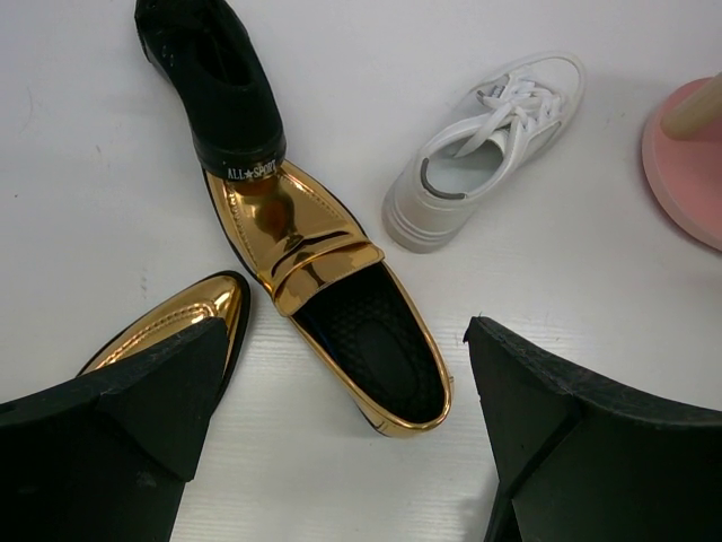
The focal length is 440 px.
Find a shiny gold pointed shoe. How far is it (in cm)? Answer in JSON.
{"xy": [327, 279], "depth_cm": 29.3}
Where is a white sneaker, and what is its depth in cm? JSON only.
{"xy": [514, 113], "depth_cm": 33.7}
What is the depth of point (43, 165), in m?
0.38
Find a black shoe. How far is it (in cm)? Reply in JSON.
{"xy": [194, 40], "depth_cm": 30.4}
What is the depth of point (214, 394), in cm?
13.9
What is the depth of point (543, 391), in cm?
8.9
